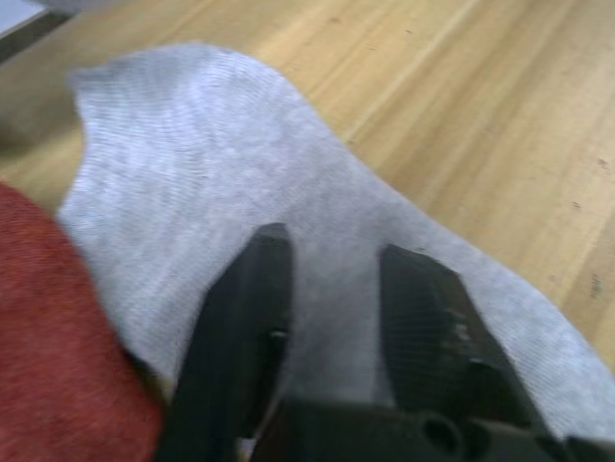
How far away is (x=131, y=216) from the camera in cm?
11.7

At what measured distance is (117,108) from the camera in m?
0.133

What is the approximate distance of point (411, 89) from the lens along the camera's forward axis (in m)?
0.151

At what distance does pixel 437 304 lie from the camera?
7.3cm

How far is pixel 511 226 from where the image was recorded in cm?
12.4

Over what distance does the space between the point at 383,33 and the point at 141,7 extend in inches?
4.10

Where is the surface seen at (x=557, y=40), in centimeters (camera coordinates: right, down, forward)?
(10.2, -7.8, 15.9)

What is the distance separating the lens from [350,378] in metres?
0.092

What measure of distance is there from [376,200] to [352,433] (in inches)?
3.25

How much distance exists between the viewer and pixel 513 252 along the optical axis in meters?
0.121

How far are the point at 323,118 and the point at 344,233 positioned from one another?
0.051 metres

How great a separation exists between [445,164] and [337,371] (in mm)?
81

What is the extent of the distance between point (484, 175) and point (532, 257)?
1.23 inches

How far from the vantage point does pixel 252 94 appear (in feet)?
0.450

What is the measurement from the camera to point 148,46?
0.157m

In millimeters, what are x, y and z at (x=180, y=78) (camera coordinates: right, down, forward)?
(-46, -54, 140)

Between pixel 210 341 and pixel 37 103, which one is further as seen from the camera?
pixel 37 103

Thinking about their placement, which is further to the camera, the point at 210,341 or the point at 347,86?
the point at 347,86

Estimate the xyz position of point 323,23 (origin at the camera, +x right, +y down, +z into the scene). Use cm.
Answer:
(0.7, -8.9, 16.7)

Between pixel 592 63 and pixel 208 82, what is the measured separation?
149 millimetres
